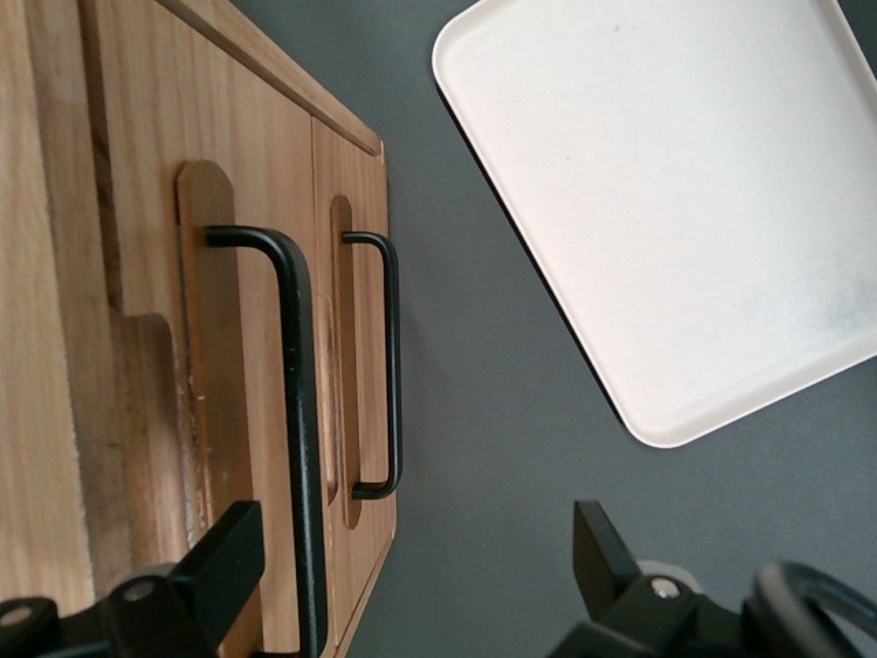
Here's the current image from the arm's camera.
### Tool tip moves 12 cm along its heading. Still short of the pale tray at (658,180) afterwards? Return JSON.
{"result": true}

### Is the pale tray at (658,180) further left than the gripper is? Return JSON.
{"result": false}

